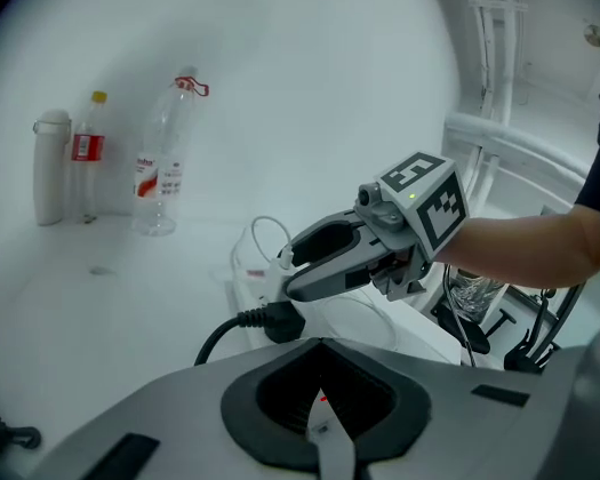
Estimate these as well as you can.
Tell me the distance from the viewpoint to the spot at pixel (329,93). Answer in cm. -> 47.4 cm.
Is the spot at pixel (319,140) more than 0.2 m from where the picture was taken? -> Yep.
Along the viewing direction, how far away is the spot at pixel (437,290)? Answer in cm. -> 133.9 cm.
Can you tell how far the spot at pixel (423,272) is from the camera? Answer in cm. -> 15.6 cm.
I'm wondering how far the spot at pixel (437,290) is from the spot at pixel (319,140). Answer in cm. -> 171.9 cm.
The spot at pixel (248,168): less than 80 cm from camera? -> Yep.
